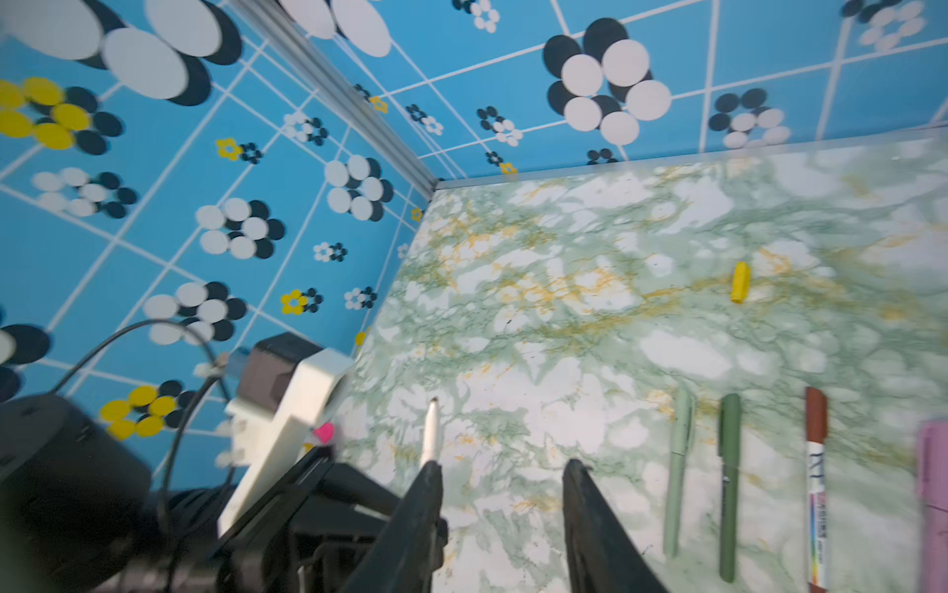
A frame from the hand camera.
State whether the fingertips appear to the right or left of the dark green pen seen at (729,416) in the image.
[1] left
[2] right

1

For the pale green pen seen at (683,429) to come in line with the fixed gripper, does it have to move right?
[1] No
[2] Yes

1

